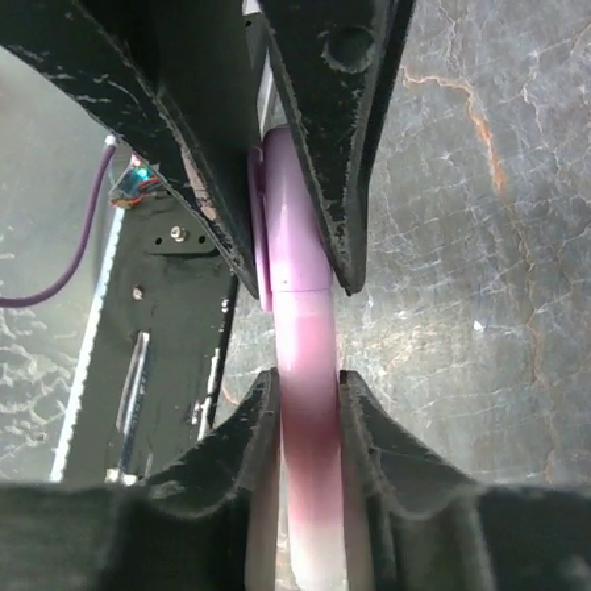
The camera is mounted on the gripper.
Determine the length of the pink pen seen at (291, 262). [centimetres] 12cm.
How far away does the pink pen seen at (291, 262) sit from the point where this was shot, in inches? 5in.
